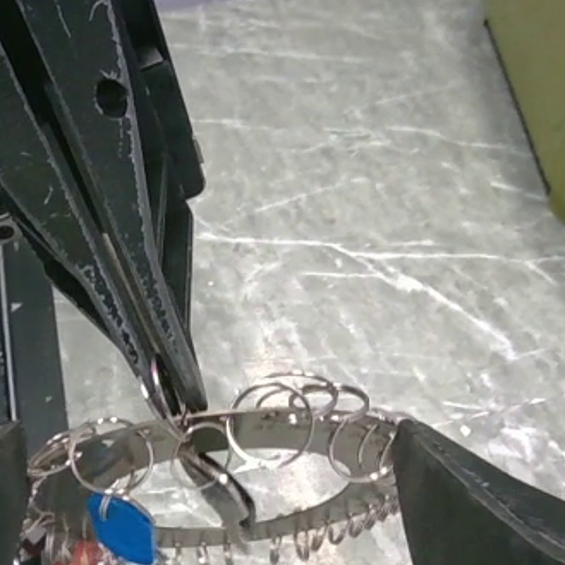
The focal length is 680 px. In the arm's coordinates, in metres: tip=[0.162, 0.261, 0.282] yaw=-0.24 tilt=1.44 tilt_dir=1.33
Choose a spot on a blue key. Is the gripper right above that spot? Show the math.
Blue key: at (126, 528)
Going straight down, the gripper lands at: (216, 493)
Gap right in the image ≈ -0.027 m
Gap up in the image ≈ -0.004 m
Image right, in the arm's axes = (cos(yaw), sin(yaw)) = (cos(-0.24), sin(-0.24)) = (0.971, -0.238)
Image up, in the arm's axes = (-sin(yaw), cos(yaw)) = (0.238, 0.971)
Move = gap right × image right + gap up × image up = -0.027 × (0.971, -0.238) + (-0.004) × (0.238, 0.971) = (-0.027, 0.003) m
Goal = tip + move = (0.162, 0.261) + (-0.027, 0.003) = (0.135, 0.264) m
Length of the move = √((-0.027)² + 0.003²) = 0.027 m
Lined up (within 0.02 m)? 0.027 ≥ 0.02, so no
